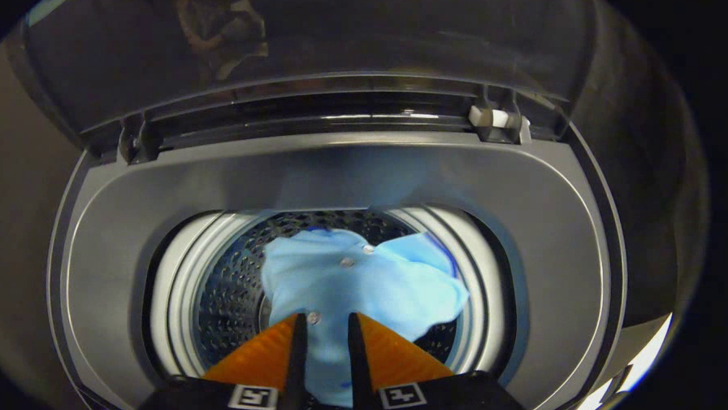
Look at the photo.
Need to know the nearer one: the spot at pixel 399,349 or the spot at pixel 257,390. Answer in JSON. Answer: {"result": "spot at pixel 257,390"}
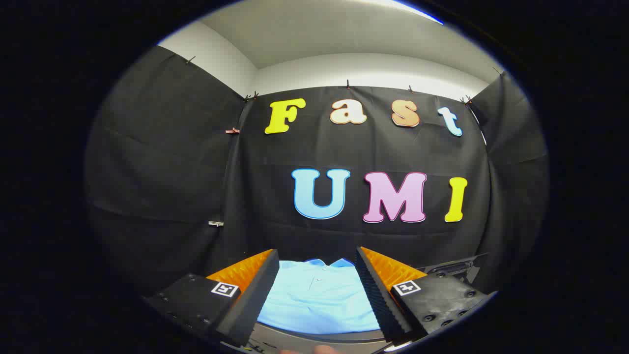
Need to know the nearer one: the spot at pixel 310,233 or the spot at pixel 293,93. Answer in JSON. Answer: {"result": "spot at pixel 310,233"}
